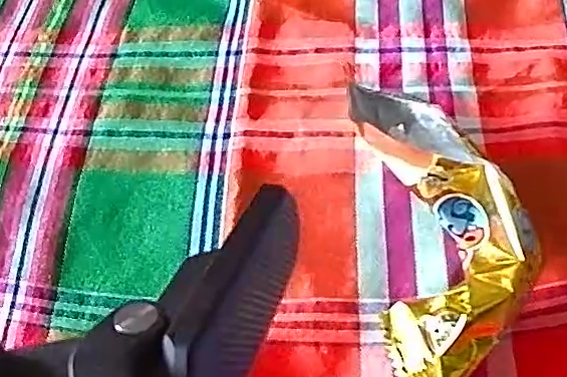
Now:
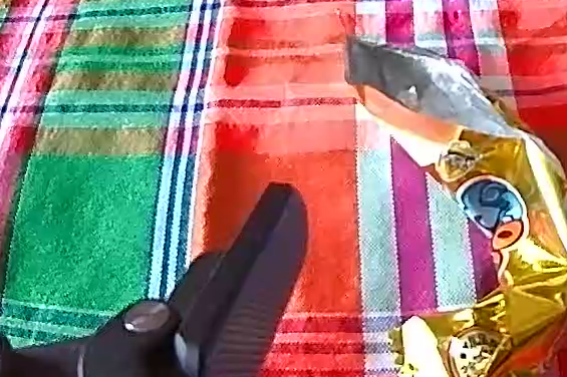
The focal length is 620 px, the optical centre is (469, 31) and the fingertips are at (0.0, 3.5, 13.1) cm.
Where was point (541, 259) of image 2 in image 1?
[495, 255]
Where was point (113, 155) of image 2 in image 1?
[155, 173]
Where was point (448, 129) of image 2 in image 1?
[428, 157]
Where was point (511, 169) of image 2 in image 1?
[475, 189]
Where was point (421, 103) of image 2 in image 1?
[408, 137]
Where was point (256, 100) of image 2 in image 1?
[274, 131]
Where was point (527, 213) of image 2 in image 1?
[488, 223]
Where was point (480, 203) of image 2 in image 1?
[452, 215]
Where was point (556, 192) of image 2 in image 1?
[508, 206]
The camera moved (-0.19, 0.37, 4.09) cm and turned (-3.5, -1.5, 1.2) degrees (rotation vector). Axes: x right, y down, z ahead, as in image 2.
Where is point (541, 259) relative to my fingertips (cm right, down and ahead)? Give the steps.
Same point in image 1: (495, 255)
Lens distortion: significant, but it mostly cancels in the depth
Corrected for the turn = (495, 255) rotated by (3.5, 1.5, -1.2) degrees = (515, 213)
Parallax in y = 213 − 259 = -46 px
Pixels from centre = 213 − 31 = 182 px
Depth = (focal length × move down − pixels from centre × move ahead) / parallax = (620 × 0.37 − 182 × 4.09) / (-46) = (229.4 − 744.38) / (-46) = -514.98 / (-46) = 11.2 cm
Right of the camera ≈ 1.4 cm
Down from the camera ≈ 4.3 cm
Offset = (right, down, depth) − fingertips = (1.4, 4.3, 11.2) − (0.0, 3.5, 13.1) = (1.4, 0.8, -1.9) cm
Between the fingers? yes
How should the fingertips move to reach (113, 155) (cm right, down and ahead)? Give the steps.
Same point in image 1: (155, 173)
Lens distortion: too large to triangulate
Depth ≈ 14.0 cm
Right of the camera ≈ -9.3 cm
Down from the camera ≈ 3.2 cm
Offset = (right, down, depth) − fingertips = (-9.3, 3.2, 14.0) − (0.0, 3.5, 13.1) = (-9.3, -0.3, 0.9) cm
Between the fingers? no
